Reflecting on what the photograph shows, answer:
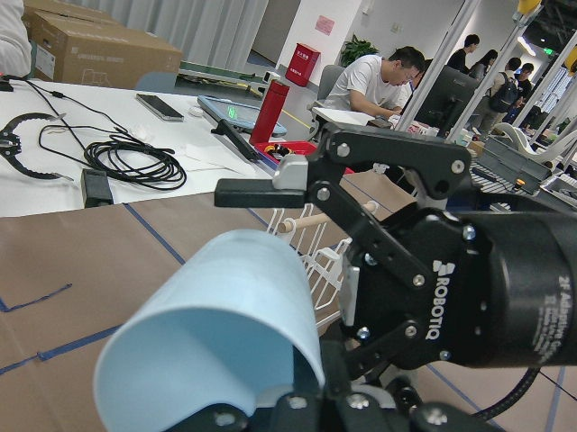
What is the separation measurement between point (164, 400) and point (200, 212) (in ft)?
2.09

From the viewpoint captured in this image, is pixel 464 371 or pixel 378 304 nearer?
pixel 378 304

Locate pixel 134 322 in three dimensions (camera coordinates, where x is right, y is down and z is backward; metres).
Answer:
(-0.051, 0.034, -0.137)

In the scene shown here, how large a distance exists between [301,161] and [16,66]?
1.46 metres

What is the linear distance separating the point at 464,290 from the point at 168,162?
3.111ft

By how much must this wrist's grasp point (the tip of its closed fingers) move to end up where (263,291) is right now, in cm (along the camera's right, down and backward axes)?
(-2.2, -3.2, 1.4)

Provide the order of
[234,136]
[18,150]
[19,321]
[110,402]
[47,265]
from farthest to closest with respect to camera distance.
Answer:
[234,136] > [18,150] > [47,265] > [19,321] > [110,402]

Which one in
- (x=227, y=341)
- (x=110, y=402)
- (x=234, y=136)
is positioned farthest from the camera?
(x=234, y=136)

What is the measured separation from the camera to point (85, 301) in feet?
1.69

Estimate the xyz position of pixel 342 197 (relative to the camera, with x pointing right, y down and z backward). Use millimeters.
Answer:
(21, -8, -171)

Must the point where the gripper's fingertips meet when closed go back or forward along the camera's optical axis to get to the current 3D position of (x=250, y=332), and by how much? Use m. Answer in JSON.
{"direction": "forward", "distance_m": 0.045}

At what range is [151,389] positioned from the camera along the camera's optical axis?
16.3cm

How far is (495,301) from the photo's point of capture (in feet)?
0.56

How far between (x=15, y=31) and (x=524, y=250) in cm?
159.9

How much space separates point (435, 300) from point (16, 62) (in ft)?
4.94

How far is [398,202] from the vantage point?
1.28 m

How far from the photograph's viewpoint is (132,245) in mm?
634

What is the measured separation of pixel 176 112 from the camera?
1331mm

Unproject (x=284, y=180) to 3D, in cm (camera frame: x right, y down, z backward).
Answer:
(-0.3, -1.5, -17.1)

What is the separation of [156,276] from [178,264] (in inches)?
1.89

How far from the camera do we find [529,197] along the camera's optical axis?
23.0cm

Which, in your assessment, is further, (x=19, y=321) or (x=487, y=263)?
(x=19, y=321)

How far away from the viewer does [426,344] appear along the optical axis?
199mm

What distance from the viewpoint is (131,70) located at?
2.87 meters

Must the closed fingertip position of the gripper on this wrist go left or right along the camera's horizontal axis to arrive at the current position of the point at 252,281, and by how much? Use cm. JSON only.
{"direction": "left", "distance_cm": 2.6}

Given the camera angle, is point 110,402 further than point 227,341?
No

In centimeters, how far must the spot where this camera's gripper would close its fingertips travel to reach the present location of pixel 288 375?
4.1
